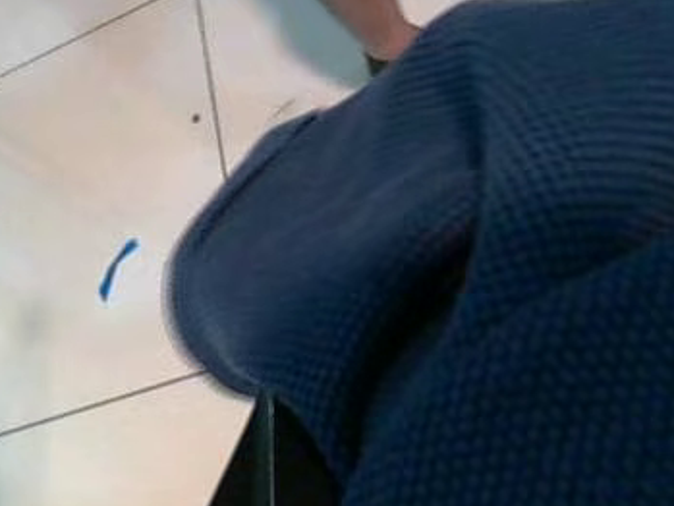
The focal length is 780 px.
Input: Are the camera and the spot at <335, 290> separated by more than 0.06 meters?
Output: Yes
